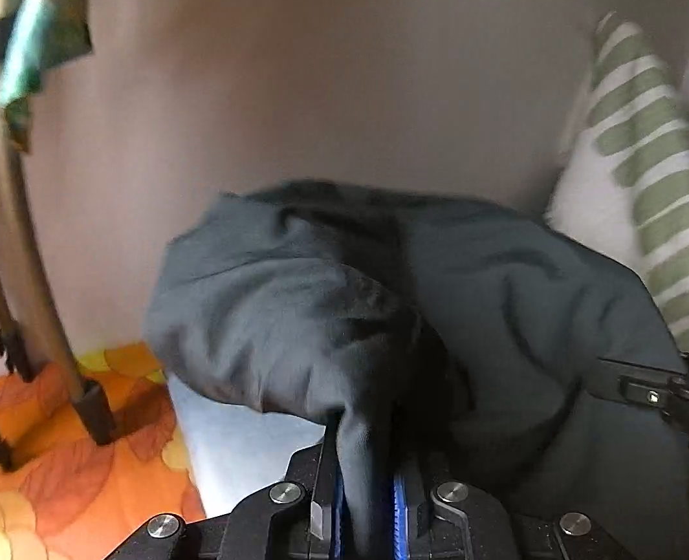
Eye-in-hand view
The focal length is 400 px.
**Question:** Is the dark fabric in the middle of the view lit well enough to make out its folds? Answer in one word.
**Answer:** Yes

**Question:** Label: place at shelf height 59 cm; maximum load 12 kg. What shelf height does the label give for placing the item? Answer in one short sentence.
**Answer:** The label gives a shelf height of 59 cm.

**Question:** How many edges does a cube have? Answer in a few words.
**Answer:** Twelve edges

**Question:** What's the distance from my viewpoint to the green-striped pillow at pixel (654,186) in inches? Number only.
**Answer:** 13.0

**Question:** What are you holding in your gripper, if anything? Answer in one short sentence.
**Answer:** I am gripping a piece of dark grey fabric.

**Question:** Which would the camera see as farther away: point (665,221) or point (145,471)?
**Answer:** point (665,221)

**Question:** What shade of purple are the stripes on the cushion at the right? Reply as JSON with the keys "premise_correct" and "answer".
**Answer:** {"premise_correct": false, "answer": "The stripes are green, not purple."}

